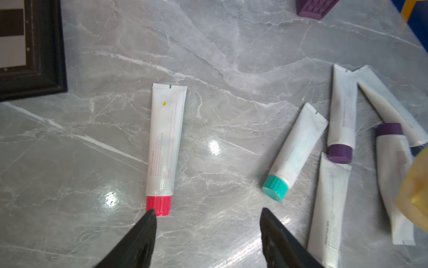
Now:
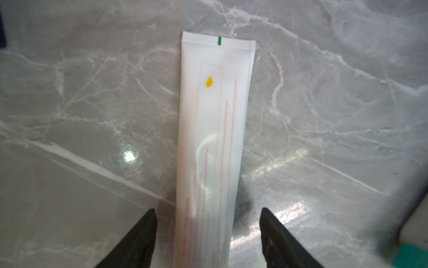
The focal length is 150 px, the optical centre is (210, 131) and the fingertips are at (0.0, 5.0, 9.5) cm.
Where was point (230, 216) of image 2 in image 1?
[174, 165]
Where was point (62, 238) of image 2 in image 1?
[85, 185]
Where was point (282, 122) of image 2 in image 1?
[203, 122]
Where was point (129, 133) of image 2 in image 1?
[125, 129]
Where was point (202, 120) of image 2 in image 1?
[162, 120]
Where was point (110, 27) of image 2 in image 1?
[118, 82]
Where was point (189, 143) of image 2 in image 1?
[154, 131]
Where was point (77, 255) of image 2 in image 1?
[93, 194]
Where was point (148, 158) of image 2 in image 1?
[135, 141]
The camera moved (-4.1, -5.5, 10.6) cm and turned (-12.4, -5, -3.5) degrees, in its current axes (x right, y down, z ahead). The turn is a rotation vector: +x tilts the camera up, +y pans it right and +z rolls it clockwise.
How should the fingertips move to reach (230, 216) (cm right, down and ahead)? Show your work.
Match in image 1: (174, 165)
Lens distortion: small
With the camera's turn undone = (174, 165) rotated by (12.4, 5, 3.5) degrees = (187, 130)
Shift in y = 130 − 216 = -86 px
Pixels from centre = 130 − 131 = -1 px
Depth = (focal length × move down − pixels from centre × move ahead) ÷ shift = (150 × (-5.5) − (-1) × 10.6) ÷ (-86) = (-825 − (-10.6)) ÷ (-86) = -814.4 ÷ (-86) = 9.5 cm
Right of the camera ≈ 1.3 cm
Down from the camera ≈ 5.0 cm
From the fingertips = (right, down, depth) − fingertips = (1.3, 5.0, 9.5) − (0.0, 5.0, 9.5) = (1.3, 0.0, 0.0) cm
Would the fingertips close on that exact spot? yes
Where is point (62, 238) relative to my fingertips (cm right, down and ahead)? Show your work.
Match in image 1: (85, 185)
Lens distortion: small
With the camera's turn undone = (85, 185) rotated by (12.4, 5, 3.5) degrees = (109, 142)
Shift in y = 142 − 238 = -96 px
Pixels from centre = 142 − 131 = 11 px
Depth = (focal length × move down − pixels from centre × move ahead) ÷ shift = (150 × (-5.5) − 11 × 10.6) ÷ (-96) = (-825 − 116.6) ÷ (-96) = -941.6 ÷ (-96) = 9.8 cm
Right of the camera ≈ -9.8 cm
Down from the camera ≈ 6.6 cm
From the fingertips = (right, down, depth) − fingertips = (-9.8, 6.6, 9.8) − (0.0, 5.0, 9.5) = (-9.8, 1.6, 0.3) cm
Would the fingertips close on that exact spot? no
